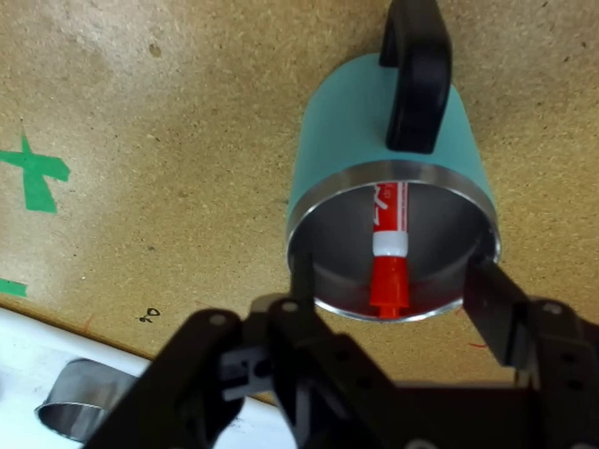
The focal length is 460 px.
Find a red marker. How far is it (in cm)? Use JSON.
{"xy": [389, 275], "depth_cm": 20.9}
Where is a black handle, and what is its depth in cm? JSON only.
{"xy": [417, 42], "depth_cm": 15.0}
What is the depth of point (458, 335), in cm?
41.5
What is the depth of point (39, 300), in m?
0.439
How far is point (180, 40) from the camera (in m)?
0.247
